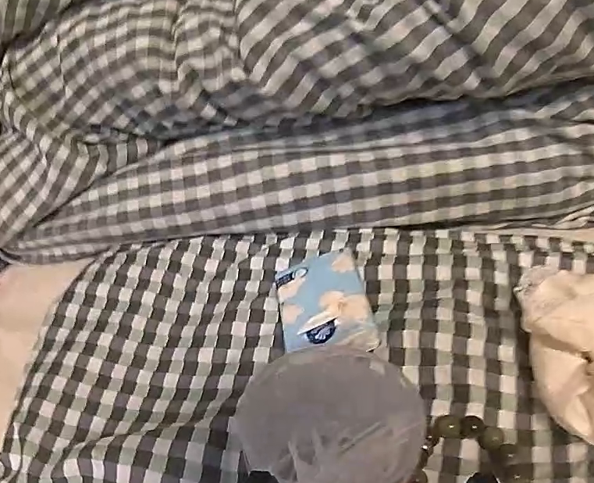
Input: Figure out the depth difference between the rumpled gingham duvet at pixel (389, 62) and the closer white sock at pixel (588, 359)
Output: 6.8 cm
Input: Is the surface at (426, 145) at less than 20 cm from the camera?
Output: no
Input: Camera-to-surface at (313, 170) range?
Output: 34.1 cm
Input: How far back from the lens is the surface at (183, 255)?
Output: 36.1 cm
Input: The surface at (286, 87) — depth?
Output: 30.2 cm
